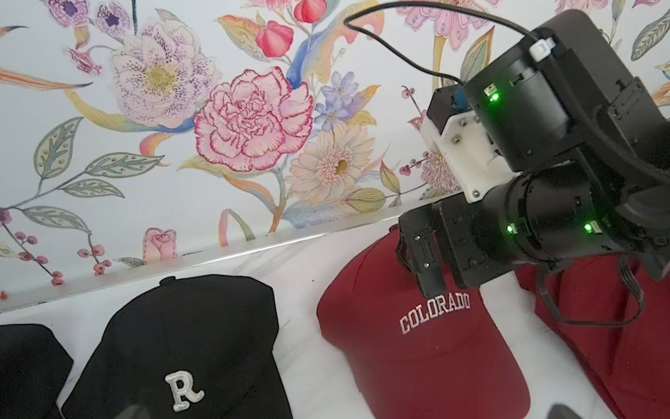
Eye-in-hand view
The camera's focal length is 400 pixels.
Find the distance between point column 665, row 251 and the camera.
17.3 centimeters.
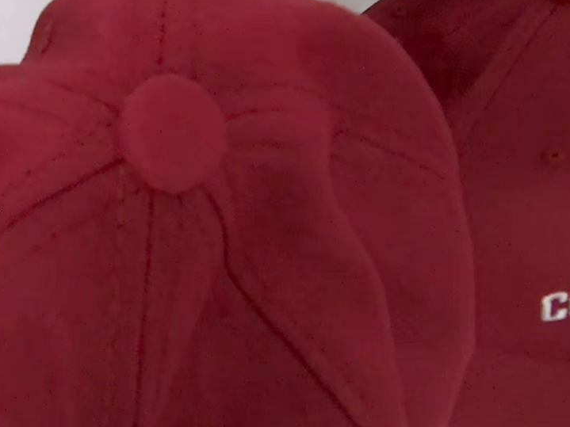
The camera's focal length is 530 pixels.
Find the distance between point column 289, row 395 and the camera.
9.8 centimeters.
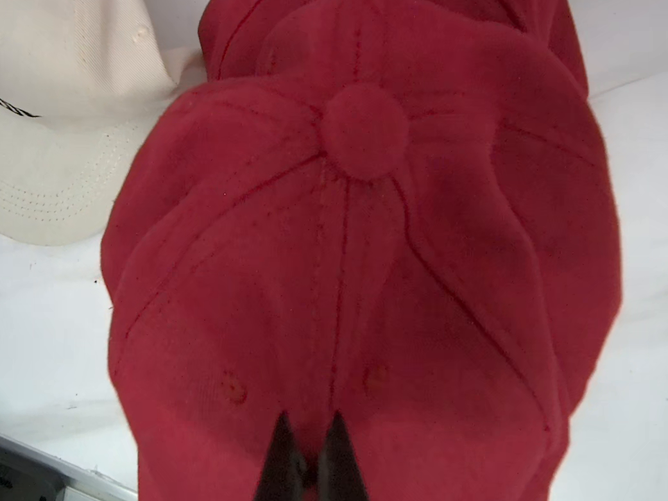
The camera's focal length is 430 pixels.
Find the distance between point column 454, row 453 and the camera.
9.8 centimeters.
